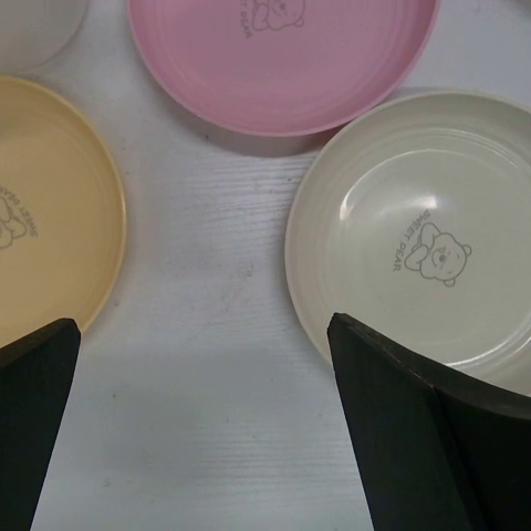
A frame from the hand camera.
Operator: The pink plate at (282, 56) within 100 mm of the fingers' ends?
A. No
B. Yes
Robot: A
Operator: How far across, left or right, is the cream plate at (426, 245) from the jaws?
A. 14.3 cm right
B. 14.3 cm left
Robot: A
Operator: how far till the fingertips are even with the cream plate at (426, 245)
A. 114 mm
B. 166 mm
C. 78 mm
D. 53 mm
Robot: A
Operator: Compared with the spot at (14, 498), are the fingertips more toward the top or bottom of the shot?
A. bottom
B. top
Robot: B
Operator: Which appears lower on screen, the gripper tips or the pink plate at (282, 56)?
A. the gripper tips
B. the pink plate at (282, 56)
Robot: A
